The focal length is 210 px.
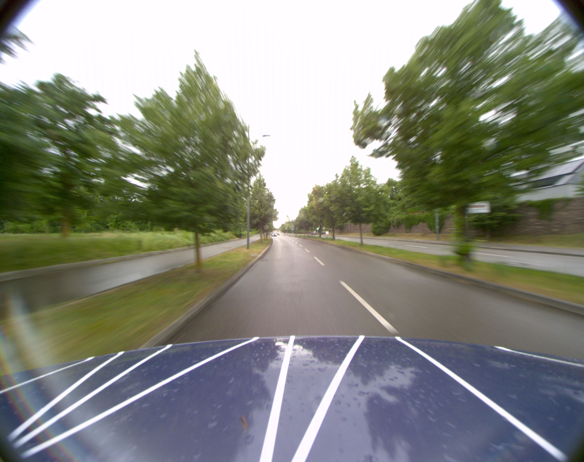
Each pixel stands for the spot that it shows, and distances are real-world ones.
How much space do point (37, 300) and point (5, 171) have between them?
395 cm

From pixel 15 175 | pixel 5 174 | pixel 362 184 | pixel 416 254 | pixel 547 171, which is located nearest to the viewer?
pixel 547 171

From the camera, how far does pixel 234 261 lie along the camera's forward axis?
1094 centimetres

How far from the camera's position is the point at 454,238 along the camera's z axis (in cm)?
756

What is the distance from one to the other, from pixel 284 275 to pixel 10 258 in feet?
29.9

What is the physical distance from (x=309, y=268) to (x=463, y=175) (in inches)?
243

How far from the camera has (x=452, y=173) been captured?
20.7 ft

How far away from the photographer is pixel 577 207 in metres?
14.9

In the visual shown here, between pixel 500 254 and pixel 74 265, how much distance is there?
69.0 feet

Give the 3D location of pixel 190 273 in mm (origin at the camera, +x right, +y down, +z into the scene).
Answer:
(-3914, 1514, 7796)

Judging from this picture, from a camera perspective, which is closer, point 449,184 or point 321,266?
point 449,184

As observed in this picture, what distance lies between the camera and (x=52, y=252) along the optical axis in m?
8.14

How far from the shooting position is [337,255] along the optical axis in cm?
1309

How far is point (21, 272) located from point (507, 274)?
14.3 m

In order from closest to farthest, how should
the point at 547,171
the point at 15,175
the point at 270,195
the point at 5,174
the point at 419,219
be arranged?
1. the point at 547,171
2. the point at 5,174
3. the point at 15,175
4. the point at 270,195
5. the point at 419,219

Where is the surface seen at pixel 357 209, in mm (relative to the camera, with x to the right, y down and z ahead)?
(5194, -1931, 16644)

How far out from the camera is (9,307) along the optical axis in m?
4.27

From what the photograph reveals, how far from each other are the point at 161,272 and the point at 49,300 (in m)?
3.27

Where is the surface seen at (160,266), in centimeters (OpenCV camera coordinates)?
(-585, 149, 908)

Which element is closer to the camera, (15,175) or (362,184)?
(15,175)

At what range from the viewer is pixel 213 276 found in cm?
719

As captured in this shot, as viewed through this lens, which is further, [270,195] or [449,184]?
[270,195]

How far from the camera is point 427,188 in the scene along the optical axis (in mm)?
7827
